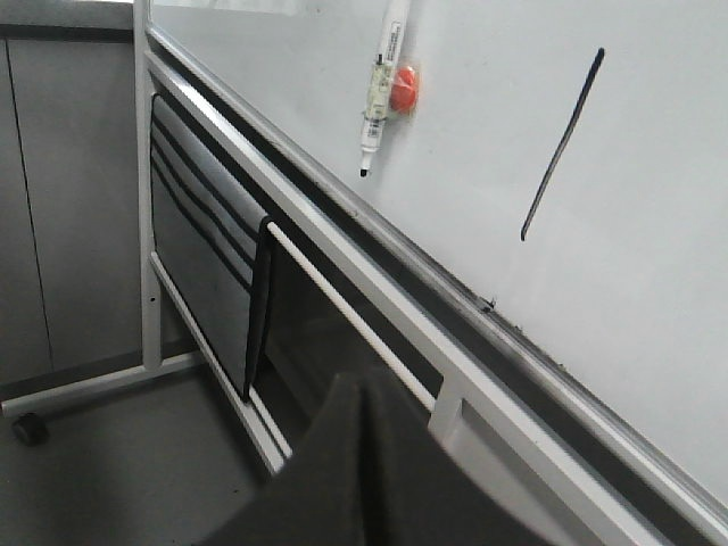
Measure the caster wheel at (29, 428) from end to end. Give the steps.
Real size ≈ 6.9 cm
Endpoints: (23, 415), (37, 445)
Size in the image = √((37 − 23)² + (445 − 415)²) = 33 px
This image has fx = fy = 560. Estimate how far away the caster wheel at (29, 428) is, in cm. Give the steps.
Depth = focal length × real size ÷ size in the image = 560 × 6.9 ÷ 33 = 117.1 cm
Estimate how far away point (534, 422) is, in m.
0.348
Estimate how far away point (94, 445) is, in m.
1.168
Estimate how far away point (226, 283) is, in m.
0.728
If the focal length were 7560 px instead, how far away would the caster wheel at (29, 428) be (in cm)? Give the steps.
Depth = focal length × real size ÷ size in the image = 7560 × 6.9 ÷ 33 = 1580.7 cm
